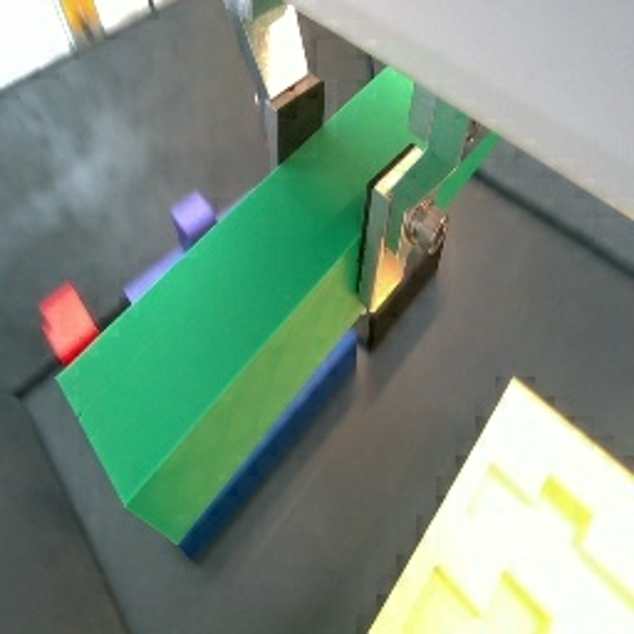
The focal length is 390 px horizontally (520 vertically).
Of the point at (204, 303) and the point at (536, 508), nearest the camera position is the point at (204, 303).
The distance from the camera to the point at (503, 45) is 5.7 cm.
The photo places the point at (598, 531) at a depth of 25.9 cm.
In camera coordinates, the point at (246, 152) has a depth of 50.3 cm.
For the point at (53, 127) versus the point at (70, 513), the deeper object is the point at (53, 127).
